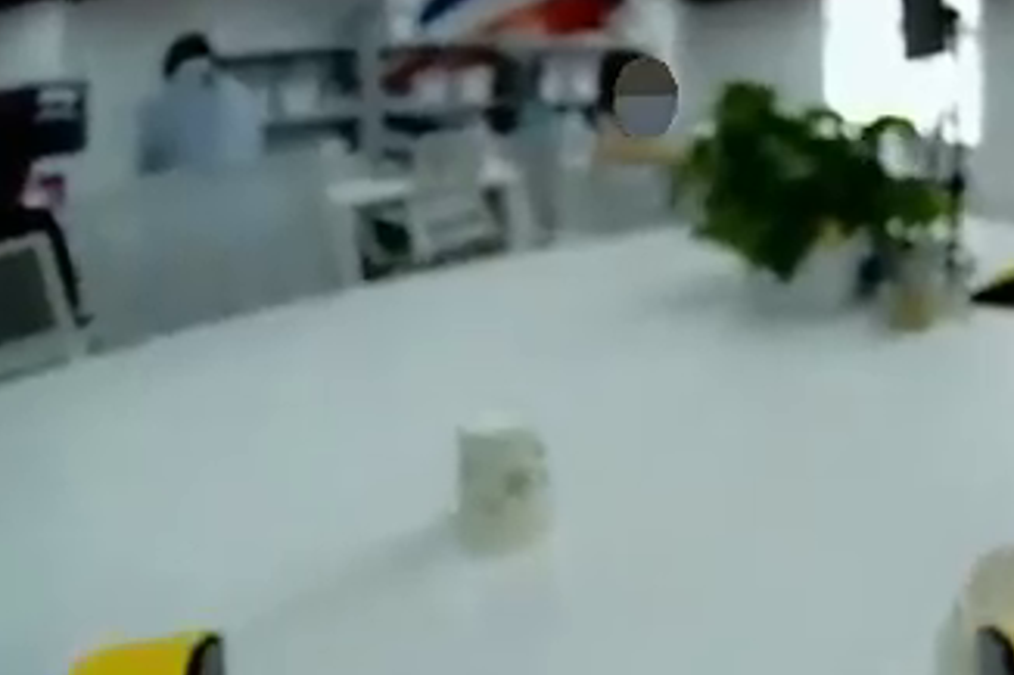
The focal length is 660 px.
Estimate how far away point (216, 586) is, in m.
0.367
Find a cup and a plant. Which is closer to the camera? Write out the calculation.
Cup: pixel (505, 480), depth ≈ 39.7 cm
Plant: pixel (788, 181), depth ≈ 73.5 cm
Depths: 39.7 < 73.5
Answer: cup
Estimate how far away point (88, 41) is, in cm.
335.9
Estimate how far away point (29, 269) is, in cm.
128.2
